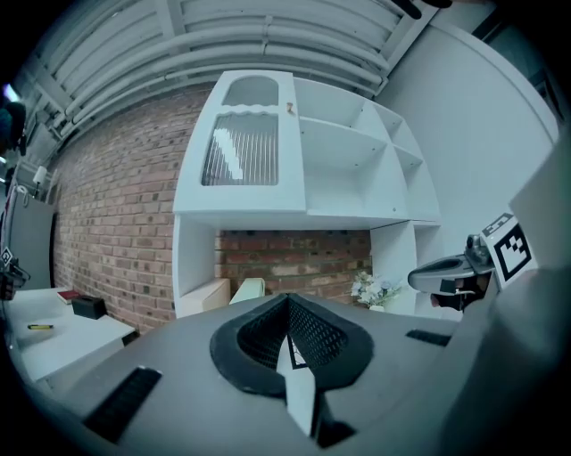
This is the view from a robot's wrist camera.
<question>What is the depth value of the small knob at column 290, row 108?</question>
<answer>approx. 0.328 m</answer>
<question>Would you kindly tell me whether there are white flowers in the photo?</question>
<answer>Yes, there are.</answer>
<question>Quick one: the point at column 244, row 147 or the surface at column 239, row 254, which is farther out from the camera?</question>
<answer>the surface at column 239, row 254</answer>
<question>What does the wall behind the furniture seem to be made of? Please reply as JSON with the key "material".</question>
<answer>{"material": "brick"}</answer>
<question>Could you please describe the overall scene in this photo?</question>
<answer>This is a wide-angle view of a room with white hutch-style shelving standing in front of a brick wall. Part of a gripper fills the foreground, and another gripper with a black-and-white square marker is visible on the right. Pipes run along the ceiling, and a white table with a few small items stands on the left.</answer>
